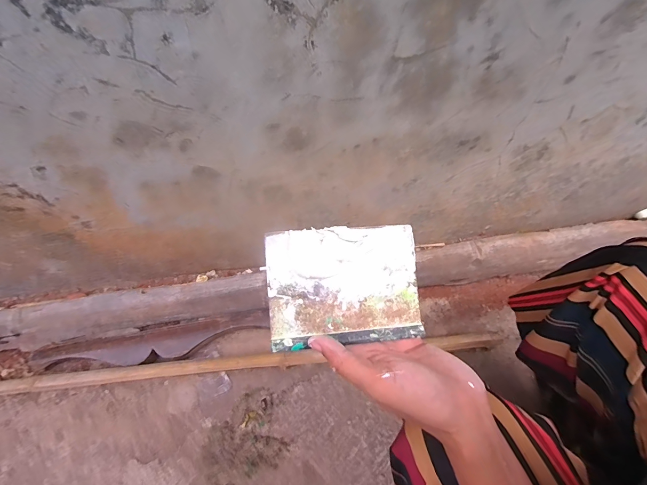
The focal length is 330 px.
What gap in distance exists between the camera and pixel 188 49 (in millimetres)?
282

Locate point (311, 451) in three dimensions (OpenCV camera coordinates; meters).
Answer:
(-0.020, 0.352, 0.552)

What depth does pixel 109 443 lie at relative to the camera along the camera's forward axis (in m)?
0.54

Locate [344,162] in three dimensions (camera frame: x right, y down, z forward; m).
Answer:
(0.028, -0.107, 0.435)

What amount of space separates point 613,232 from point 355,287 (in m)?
0.72

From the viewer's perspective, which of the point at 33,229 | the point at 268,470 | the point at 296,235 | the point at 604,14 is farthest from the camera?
the point at 268,470

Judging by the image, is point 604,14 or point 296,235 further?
point 604,14

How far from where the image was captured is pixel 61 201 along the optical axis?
411 millimetres

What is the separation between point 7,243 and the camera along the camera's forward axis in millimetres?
464

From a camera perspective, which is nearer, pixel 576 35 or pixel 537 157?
pixel 576 35

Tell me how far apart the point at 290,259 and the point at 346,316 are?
0.201ft

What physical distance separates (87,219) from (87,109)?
7.69 inches

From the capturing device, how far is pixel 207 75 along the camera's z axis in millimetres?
304

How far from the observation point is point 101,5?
0.804ft

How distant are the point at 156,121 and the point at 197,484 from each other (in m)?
0.54

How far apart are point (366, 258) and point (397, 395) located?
100 millimetres

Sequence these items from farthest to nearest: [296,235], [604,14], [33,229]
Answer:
[33,229] > [604,14] > [296,235]

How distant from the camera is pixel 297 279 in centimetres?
24.8

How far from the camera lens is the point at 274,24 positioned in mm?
275

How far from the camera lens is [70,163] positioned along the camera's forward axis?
14.34 inches

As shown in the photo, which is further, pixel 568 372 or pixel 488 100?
pixel 568 372

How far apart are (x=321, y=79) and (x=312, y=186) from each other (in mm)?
165

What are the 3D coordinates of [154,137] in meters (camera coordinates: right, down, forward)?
(-0.181, -0.112, 0.352)
